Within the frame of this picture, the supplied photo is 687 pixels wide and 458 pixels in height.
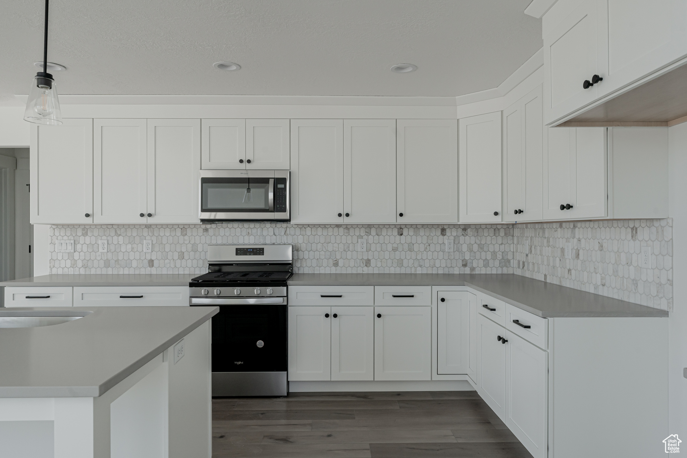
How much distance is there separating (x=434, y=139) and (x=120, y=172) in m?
2.66

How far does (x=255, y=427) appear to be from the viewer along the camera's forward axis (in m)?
2.70

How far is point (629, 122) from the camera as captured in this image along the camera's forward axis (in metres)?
1.92

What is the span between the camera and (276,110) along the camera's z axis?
11.2 ft

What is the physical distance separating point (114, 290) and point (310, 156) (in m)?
1.90

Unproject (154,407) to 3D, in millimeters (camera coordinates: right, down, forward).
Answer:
(-685, 647, 1477)

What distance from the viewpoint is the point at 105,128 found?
11.3 feet

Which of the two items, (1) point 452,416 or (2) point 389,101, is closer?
(1) point 452,416

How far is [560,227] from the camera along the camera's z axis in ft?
9.69

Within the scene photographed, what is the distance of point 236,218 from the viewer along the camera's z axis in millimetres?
3418

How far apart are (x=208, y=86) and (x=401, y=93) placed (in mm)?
1504

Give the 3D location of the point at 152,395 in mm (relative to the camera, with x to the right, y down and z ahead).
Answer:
(-693, 603, 1482)

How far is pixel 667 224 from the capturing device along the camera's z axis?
1.96m

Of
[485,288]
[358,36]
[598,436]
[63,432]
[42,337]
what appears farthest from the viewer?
[485,288]

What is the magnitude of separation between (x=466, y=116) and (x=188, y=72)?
2.18 m

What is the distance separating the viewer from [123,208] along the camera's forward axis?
3.46 m

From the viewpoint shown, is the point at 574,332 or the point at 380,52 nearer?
the point at 574,332

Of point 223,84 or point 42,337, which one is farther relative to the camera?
point 223,84

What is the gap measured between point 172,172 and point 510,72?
274cm

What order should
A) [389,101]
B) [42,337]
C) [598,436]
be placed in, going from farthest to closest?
[389,101], [598,436], [42,337]

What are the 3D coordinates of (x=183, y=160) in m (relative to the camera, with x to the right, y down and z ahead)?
(-1.35, -0.58, 3.45)

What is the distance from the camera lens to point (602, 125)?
6.41ft

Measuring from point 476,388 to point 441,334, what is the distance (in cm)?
45
